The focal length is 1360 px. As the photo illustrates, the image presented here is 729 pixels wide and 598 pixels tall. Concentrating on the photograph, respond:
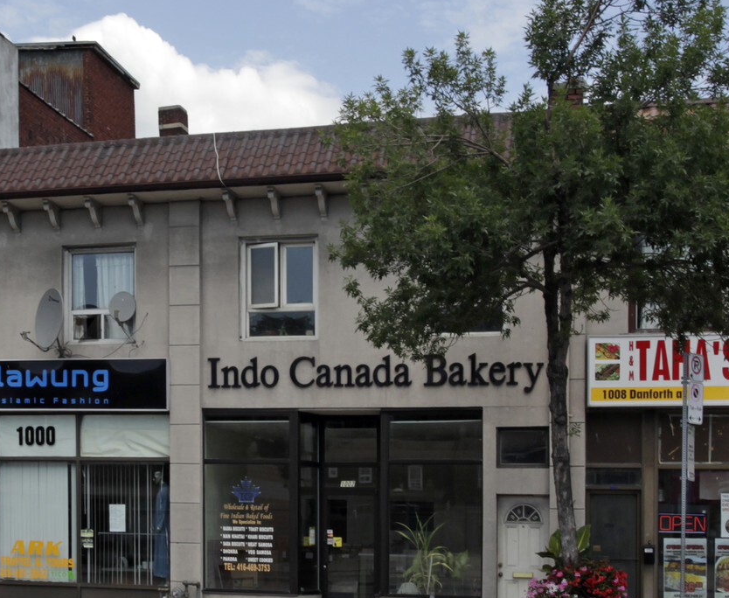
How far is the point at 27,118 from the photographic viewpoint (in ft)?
103

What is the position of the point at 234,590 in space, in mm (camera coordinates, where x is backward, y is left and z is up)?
(-20976, 2015, -4500)

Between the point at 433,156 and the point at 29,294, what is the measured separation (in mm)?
8573

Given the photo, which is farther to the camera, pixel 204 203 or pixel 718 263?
pixel 204 203

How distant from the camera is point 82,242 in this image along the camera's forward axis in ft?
71.1

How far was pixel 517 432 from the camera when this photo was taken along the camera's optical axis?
20.2 meters

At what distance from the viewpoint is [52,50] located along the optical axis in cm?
3407

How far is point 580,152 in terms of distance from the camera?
15167 millimetres

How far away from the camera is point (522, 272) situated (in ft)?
52.6

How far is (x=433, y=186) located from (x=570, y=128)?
168 centimetres

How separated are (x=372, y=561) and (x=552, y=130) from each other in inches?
339

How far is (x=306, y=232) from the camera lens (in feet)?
68.7

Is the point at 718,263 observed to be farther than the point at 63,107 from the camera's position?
No

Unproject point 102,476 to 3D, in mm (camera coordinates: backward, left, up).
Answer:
(-21626, 4221, -2862)

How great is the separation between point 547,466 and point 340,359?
11.1ft

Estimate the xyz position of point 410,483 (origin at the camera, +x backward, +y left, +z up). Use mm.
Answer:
(-20756, -662, -2779)

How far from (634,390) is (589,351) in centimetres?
79

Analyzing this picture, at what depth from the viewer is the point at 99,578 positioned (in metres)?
21.6

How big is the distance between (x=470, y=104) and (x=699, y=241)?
311 centimetres

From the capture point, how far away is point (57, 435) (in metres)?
21.7

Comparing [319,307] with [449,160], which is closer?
[449,160]

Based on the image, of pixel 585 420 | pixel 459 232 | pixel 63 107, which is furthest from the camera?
pixel 63 107

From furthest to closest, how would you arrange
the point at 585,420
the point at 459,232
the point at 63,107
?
the point at 63,107
the point at 585,420
the point at 459,232
